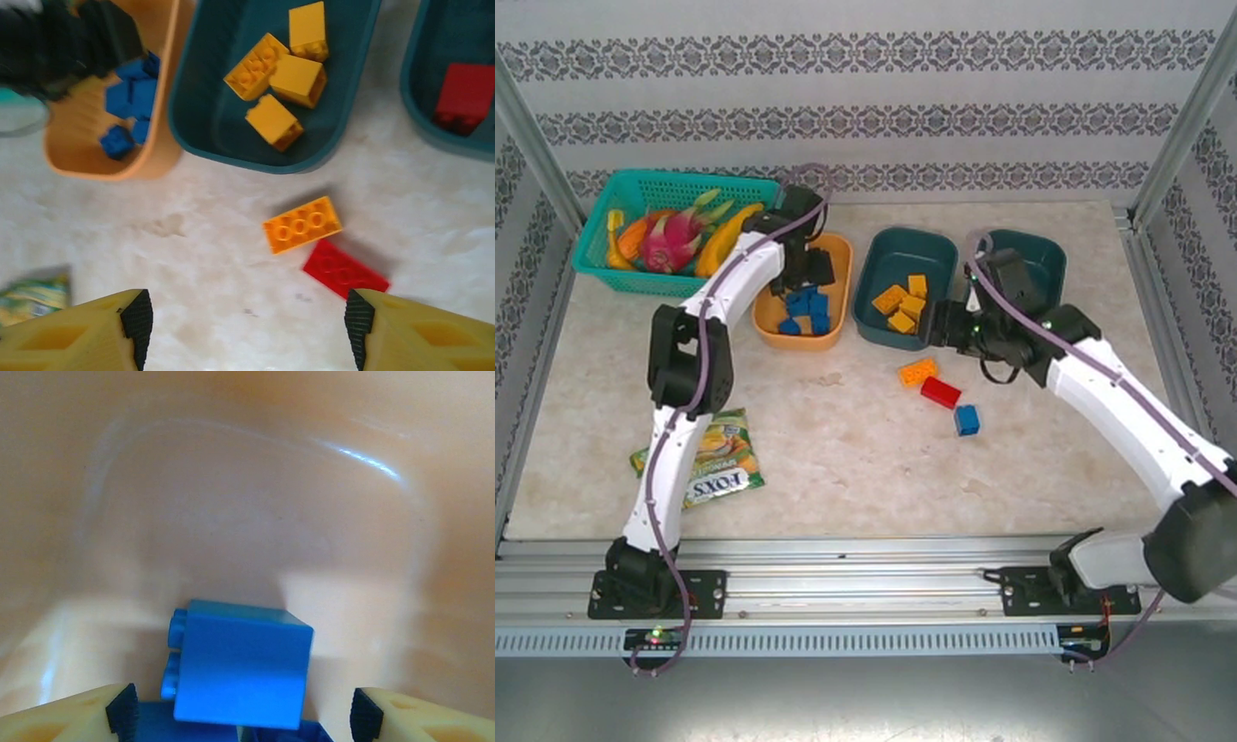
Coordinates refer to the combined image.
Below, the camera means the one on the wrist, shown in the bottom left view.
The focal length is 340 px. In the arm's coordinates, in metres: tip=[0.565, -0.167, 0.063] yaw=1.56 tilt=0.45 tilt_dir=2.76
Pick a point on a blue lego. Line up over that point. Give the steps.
Blue lego: pixel (240, 667)
Going straight down, the gripper lands at: (241, 694)
Offset right in the picture ≈ -0.001 m
Offset up in the picture ≈ 0.008 m
Picture right, in the arm's axes = (cos(yaw), sin(yaw)) = (cos(1.56), sin(1.56)) = (0.011, 1.000)
Picture up, in the arm's axes = (-sin(yaw), cos(yaw)) = (-1.000, 0.011)
Move = offset right × picture right + offset up × picture up = -0.001 × (0.011, 1.000) + 0.008 × (-1.000, 0.011) = (-0.008, -0.001) m
New position = tip + move = (0.565, -0.167) + (-0.008, -0.001) = (0.557, -0.168) m
Length of the move = √((-0.008)² + (-0.001)²) = 0.008 m
Lined up to begin with (within 0.02 m)? 0.008 < 0.02, so yes
